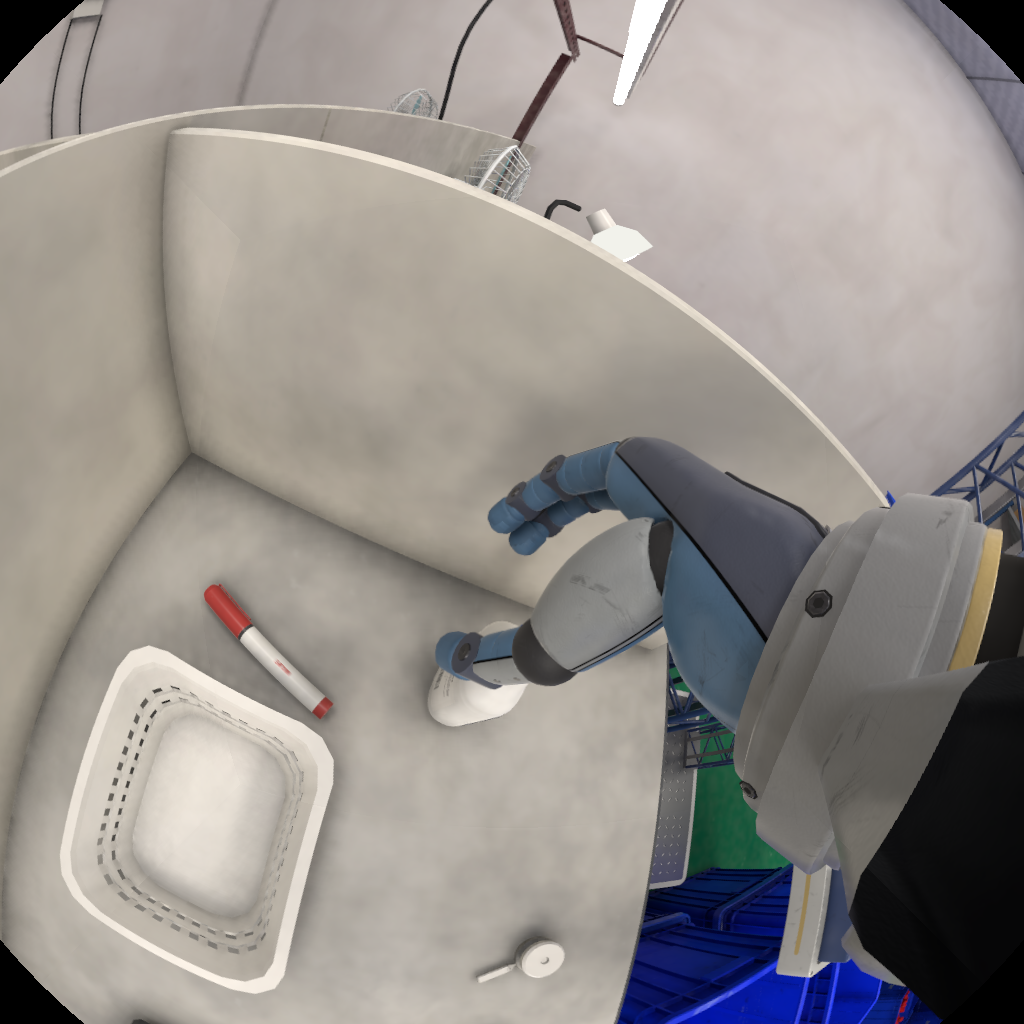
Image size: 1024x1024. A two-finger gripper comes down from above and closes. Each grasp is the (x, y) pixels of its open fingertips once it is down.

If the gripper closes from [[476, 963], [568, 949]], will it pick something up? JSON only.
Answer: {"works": true}

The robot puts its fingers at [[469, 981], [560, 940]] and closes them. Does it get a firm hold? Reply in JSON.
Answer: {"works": true}

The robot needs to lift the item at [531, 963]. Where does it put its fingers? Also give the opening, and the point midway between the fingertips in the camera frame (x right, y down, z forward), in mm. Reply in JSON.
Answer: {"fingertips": [[529, 919], [530, 987]], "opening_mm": 79, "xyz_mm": [15, 370, 187]}

